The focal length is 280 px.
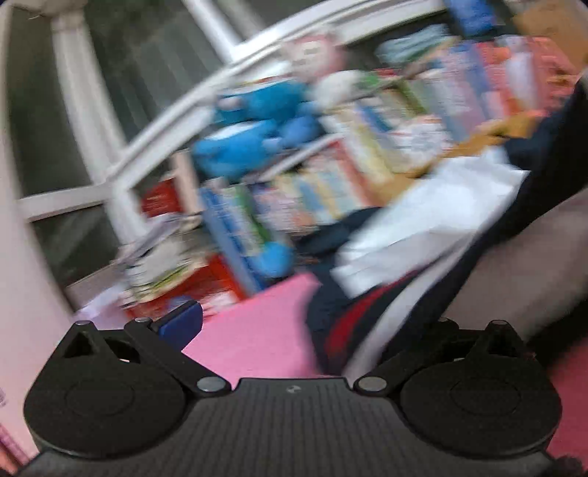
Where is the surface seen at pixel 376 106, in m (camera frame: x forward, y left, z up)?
(0.585, -0.200, 0.314)

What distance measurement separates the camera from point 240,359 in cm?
38.1

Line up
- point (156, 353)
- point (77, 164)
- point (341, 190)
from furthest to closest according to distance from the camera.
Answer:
point (77, 164) > point (341, 190) > point (156, 353)

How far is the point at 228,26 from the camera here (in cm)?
64.4

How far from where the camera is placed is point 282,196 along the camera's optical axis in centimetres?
62.1

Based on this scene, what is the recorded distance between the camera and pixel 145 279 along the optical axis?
607 mm

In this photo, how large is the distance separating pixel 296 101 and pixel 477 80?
477mm

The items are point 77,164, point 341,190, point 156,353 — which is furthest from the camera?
point 77,164

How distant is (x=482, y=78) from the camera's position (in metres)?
0.49

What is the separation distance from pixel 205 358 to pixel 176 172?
42.0 centimetres

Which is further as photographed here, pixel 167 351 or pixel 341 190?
pixel 341 190

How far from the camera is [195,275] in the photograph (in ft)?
2.03

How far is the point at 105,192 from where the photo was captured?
805 millimetres

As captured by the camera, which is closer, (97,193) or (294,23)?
(294,23)

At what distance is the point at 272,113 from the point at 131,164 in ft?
1.87

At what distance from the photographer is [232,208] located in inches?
23.93

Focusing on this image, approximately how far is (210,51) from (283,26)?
312 mm

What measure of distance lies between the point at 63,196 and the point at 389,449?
93.9cm

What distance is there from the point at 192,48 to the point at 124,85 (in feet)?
1.08

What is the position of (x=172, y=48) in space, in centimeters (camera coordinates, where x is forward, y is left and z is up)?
(78.6, 45.8, 71.8)

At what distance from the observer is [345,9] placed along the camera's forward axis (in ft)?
1.95

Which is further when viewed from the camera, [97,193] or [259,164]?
[97,193]

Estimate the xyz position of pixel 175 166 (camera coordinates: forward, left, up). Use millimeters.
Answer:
(597, 278, 170)
